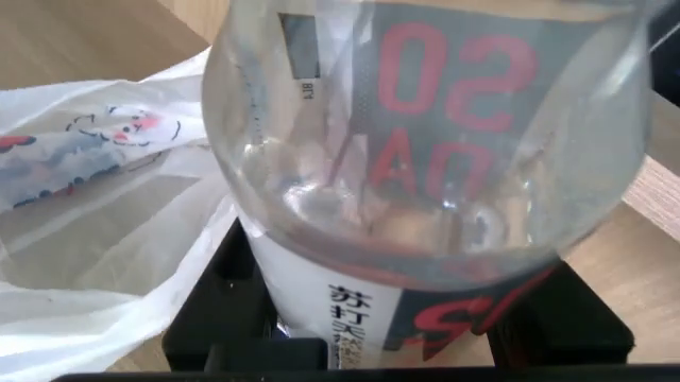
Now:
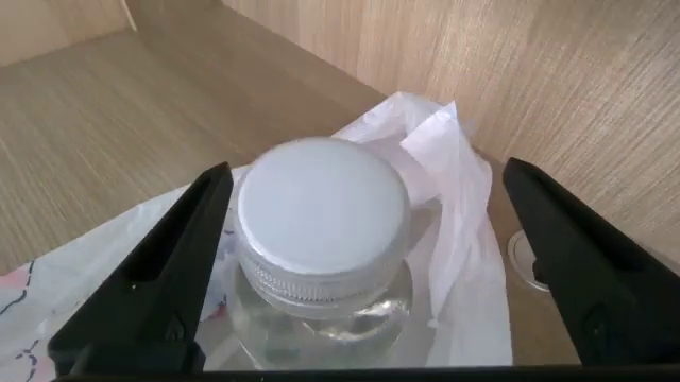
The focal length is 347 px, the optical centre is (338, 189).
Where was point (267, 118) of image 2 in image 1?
[139, 53]
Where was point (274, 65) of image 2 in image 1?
[153, 14]
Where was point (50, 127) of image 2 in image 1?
out of view
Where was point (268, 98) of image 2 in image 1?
[142, 38]
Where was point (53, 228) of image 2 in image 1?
out of view
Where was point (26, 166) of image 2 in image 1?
out of view
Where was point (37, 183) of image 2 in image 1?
out of view
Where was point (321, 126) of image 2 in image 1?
hidden
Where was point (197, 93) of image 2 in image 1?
[72, 16]
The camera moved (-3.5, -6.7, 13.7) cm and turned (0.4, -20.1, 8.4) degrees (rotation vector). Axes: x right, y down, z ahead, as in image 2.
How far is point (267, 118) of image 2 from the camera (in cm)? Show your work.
In image 1: (139, 53)
Lens distortion: small
Without the rotation = (139, 53) rotated by (-0.4, 20.1, -8.4) degrees = (264, 91)
Shift in y = 91 - 118 = -27 px
Pixels from centre = 91 - 189 = -98 px
Depth = (focal length × move down - pixels from centre × move ahead) / shift = (347 × (-6.7) - (-98) × 13.7) / (-27) = (-2324.9 - (-1342.6)) / (-27) = -982.3 / (-27) = 36.4 cm
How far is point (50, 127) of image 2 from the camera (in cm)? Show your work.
In image 1: out of view, so can't triangulate
Estimated depth ≈ 32.8 cm
